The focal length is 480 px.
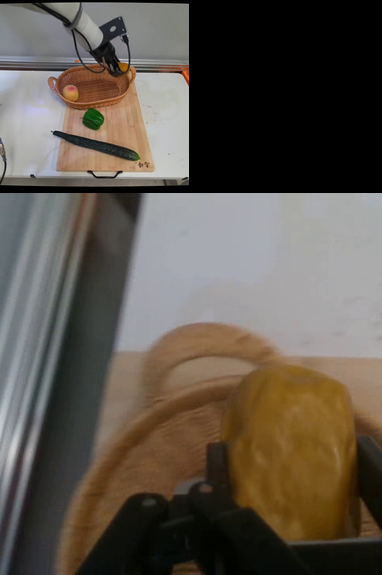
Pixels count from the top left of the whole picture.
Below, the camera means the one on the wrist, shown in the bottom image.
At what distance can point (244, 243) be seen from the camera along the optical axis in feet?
1.463

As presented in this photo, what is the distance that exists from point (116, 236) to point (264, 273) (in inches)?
6.66

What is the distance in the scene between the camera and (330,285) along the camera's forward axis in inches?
16.41

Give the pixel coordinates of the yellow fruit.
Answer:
(292, 448)

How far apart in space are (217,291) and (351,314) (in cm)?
11.8

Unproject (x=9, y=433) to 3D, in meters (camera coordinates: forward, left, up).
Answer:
(0.364, 0.135, -0.037)

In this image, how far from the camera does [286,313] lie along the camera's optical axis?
0.415 m

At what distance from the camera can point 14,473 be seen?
1.192 ft

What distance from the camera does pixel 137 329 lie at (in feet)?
1.405

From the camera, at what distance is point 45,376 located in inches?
15.62

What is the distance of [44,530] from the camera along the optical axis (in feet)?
1.305

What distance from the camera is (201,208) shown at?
46.7cm

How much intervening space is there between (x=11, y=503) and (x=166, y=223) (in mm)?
288

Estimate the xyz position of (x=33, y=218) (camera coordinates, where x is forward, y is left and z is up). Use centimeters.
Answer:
(43.3, 13.9, 14.7)

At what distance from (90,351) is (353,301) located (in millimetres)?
242
